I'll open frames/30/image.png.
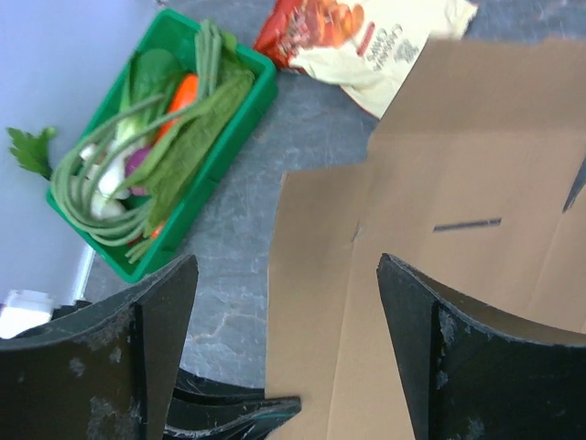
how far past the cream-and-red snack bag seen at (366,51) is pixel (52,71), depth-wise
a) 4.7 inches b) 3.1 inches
b
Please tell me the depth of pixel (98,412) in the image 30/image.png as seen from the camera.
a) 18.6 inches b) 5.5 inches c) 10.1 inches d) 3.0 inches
d
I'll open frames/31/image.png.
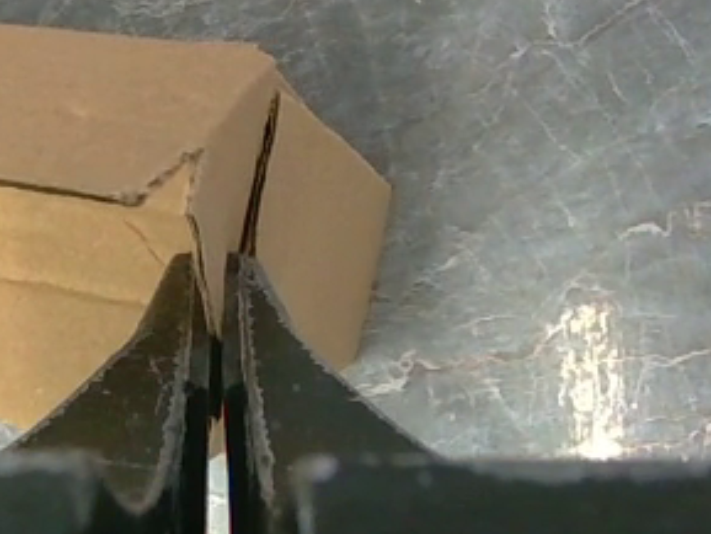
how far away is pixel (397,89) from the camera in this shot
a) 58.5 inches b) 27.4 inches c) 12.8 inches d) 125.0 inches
c
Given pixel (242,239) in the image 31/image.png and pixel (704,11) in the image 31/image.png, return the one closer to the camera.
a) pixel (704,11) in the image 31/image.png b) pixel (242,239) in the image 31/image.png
b
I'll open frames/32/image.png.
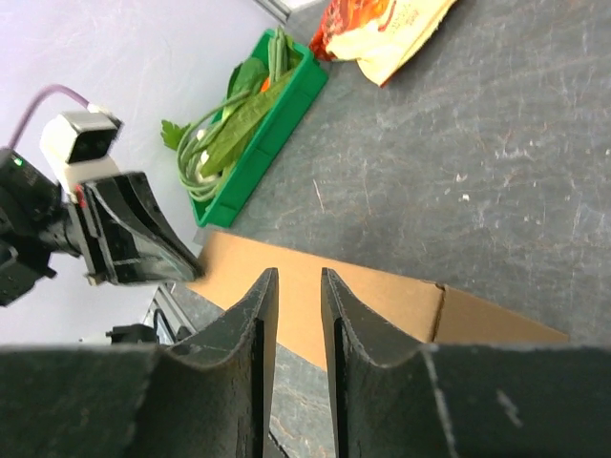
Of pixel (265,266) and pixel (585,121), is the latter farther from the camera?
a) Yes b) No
a
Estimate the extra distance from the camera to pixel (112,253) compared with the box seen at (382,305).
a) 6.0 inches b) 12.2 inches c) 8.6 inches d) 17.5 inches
a
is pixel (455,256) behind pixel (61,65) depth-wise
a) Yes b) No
b
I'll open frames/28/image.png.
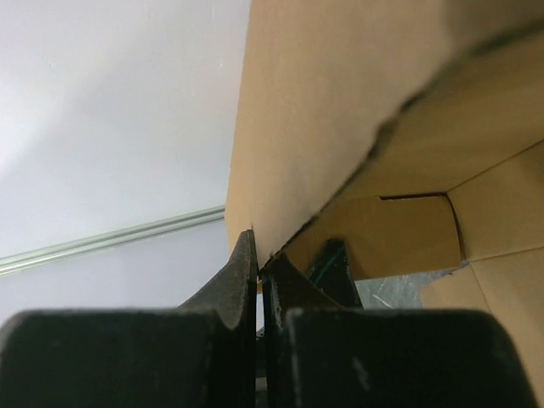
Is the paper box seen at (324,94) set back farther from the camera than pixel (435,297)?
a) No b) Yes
a
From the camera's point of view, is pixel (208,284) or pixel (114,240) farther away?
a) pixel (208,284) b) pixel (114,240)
b
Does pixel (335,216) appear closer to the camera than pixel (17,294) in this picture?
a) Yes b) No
a
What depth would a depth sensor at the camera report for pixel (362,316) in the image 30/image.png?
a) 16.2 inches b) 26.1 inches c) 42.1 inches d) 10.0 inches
d
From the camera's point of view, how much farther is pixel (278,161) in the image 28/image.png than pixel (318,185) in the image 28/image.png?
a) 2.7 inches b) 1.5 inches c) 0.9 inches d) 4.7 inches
c
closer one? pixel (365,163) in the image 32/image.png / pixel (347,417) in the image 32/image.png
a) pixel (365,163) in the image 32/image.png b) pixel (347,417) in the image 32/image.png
b
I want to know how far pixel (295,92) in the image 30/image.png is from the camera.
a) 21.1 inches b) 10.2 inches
a
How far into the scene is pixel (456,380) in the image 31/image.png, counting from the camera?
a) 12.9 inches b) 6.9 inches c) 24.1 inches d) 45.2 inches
a
